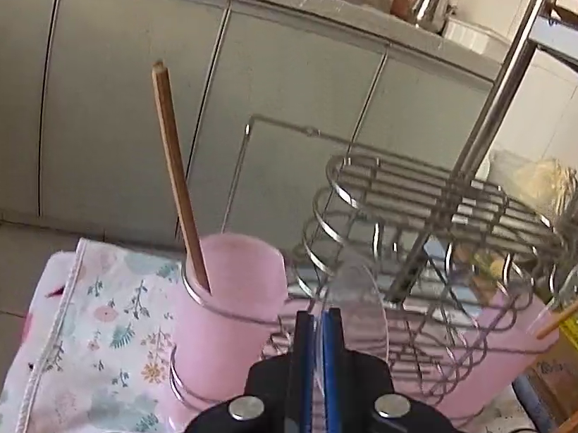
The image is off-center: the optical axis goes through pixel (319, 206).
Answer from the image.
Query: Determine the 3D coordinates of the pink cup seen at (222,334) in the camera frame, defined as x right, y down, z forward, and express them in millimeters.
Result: (-54, 67, 233)
